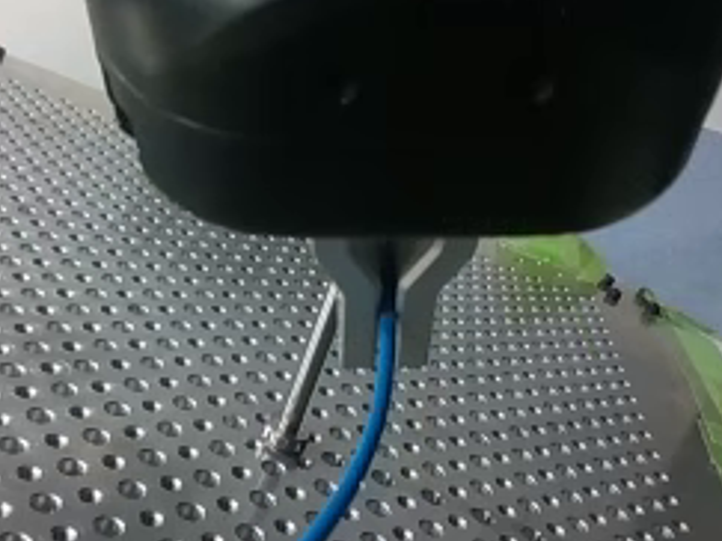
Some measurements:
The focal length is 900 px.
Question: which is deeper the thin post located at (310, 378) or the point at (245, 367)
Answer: point at (245, 367)

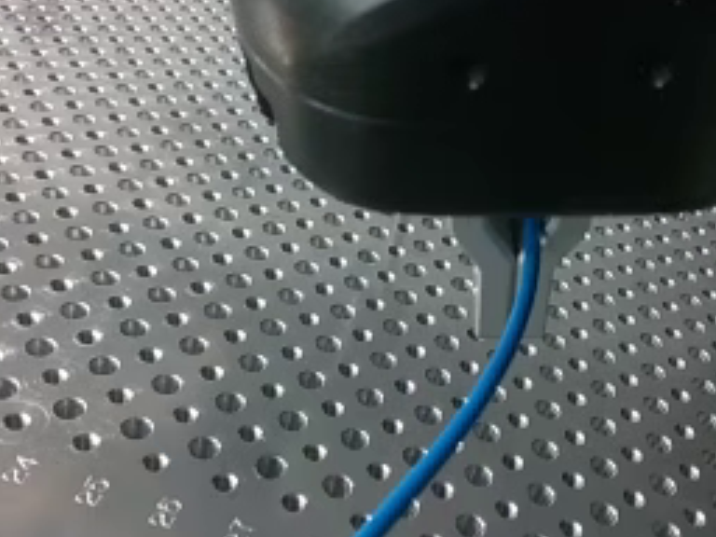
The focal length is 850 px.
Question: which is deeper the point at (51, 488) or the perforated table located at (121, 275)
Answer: perforated table located at (121, 275)

